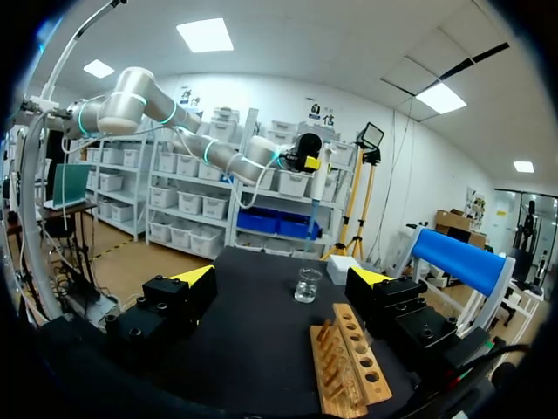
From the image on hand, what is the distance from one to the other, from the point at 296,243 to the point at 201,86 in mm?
2705

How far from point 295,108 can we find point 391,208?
2.031 metres

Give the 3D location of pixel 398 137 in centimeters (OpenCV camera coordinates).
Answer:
(180.7, -105.3, 234.6)

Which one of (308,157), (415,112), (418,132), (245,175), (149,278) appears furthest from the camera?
(418,132)

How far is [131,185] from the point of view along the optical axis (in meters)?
2.314

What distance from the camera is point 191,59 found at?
179.4 centimetres

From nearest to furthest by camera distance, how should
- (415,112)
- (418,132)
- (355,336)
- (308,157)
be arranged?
(355,336), (308,157), (415,112), (418,132)

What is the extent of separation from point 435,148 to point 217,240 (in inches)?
151.87

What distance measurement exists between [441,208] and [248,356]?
3.780 metres

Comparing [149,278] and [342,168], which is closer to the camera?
[149,278]

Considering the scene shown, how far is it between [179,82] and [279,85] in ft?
5.570

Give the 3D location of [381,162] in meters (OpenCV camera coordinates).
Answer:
(1.446, -0.613, 2.384)

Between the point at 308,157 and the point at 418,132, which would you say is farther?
the point at 418,132

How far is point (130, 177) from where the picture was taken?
7.551ft

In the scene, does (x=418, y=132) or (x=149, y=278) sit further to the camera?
(x=418, y=132)

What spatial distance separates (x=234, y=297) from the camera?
42.7 centimetres

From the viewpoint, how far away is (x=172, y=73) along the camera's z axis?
2115 mm

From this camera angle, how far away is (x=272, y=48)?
159.8 centimetres

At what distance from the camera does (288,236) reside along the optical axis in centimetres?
188.6

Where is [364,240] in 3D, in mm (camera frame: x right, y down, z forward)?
(1193, 527, 2494)

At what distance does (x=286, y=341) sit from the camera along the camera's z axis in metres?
0.302

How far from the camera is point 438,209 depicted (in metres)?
2.400

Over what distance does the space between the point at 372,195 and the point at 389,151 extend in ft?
2.457
